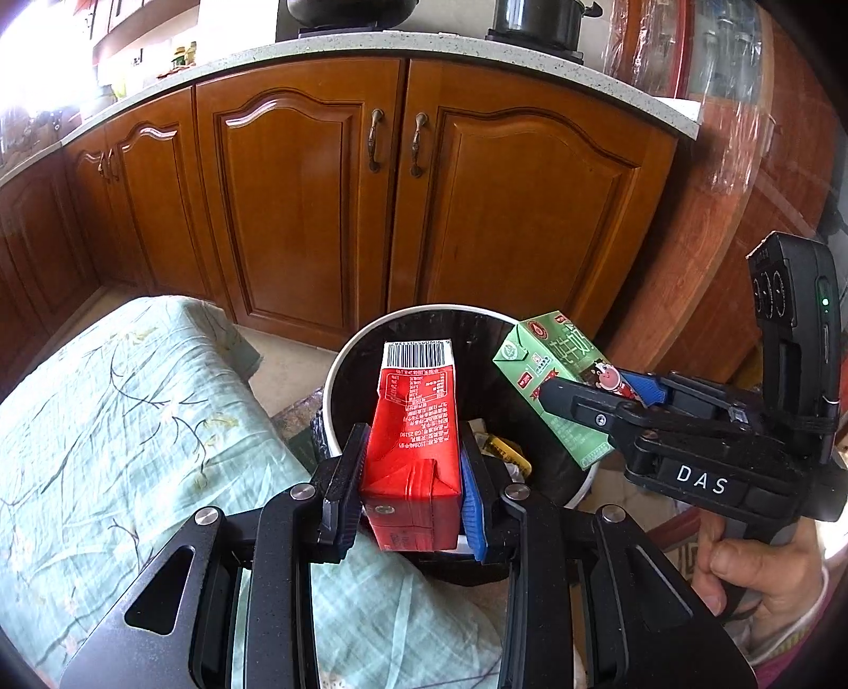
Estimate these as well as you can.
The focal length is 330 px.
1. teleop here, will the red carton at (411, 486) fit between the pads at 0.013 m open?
No
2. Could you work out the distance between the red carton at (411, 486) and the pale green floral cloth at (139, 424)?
About 0.231 m apart.
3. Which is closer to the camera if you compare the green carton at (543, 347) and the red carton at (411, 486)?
The red carton is closer.
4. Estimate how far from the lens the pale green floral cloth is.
Roughly 0.185 m.
